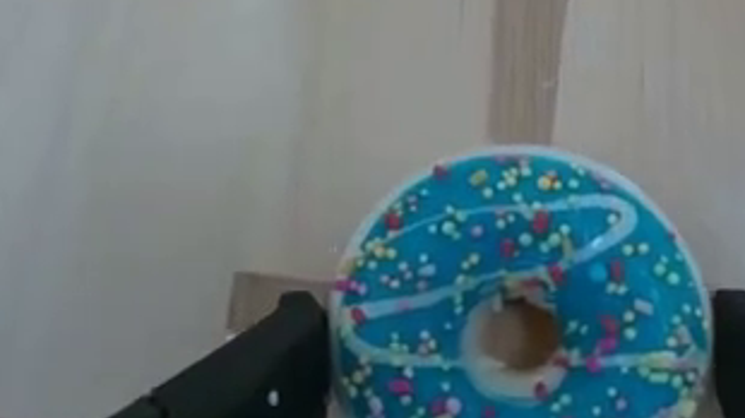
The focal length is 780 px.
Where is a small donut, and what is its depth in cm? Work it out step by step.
Pixel: (520, 301)
Edge pixels: (332, 341), (710, 341)
Apparent size = 710 − 332 = 378 px
Physical size ≈ 4.5 cm
Depth = focal length × physical size ÷ apparent size = 780 × 4.5 ÷ 378 = 9.3 cm
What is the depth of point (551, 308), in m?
0.093
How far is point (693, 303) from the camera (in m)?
0.092
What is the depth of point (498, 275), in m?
0.093
